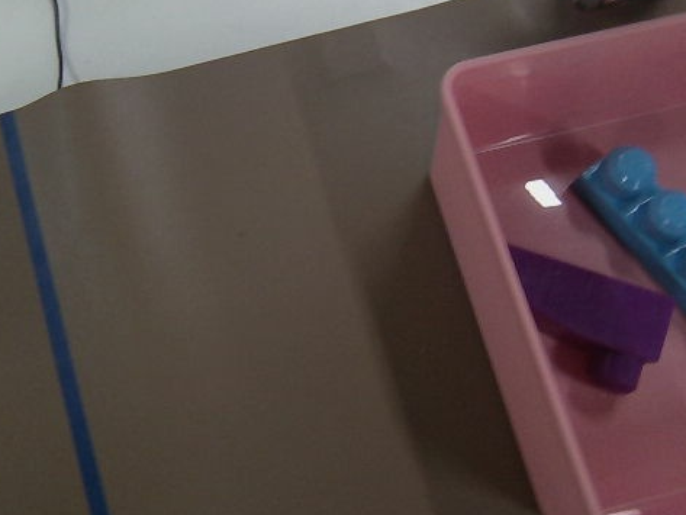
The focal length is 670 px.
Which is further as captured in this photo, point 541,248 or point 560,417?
point 541,248

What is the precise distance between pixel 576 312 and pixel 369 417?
4.98 inches

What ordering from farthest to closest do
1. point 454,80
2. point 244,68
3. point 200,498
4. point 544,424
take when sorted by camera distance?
1. point 244,68
2. point 200,498
3. point 454,80
4. point 544,424

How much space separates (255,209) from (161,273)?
0.216 feet

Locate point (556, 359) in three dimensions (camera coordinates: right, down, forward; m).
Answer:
(0.120, 0.057, 0.385)

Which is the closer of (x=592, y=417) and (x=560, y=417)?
(x=560, y=417)

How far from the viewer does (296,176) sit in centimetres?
39.9

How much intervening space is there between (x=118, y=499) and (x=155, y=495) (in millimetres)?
21

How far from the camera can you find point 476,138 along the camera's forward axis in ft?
1.306

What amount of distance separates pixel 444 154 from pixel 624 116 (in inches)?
5.05

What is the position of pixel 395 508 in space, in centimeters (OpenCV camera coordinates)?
(2.9, 13.8, 36.6)

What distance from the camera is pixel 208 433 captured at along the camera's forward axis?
0.366 meters

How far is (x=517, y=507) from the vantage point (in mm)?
370

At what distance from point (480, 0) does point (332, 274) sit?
192 mm

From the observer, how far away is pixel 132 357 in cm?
37.2

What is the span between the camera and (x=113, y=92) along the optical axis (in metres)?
0.407

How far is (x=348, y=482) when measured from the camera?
1.205ft

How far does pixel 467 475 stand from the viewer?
371mm

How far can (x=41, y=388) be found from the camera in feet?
1.202

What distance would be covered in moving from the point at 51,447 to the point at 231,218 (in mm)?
163

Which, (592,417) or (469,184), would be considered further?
(592,417)

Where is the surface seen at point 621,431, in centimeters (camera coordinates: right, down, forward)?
(15.4, 9.7, 37.9)

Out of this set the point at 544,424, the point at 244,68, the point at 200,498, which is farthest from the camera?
the point at 244,68
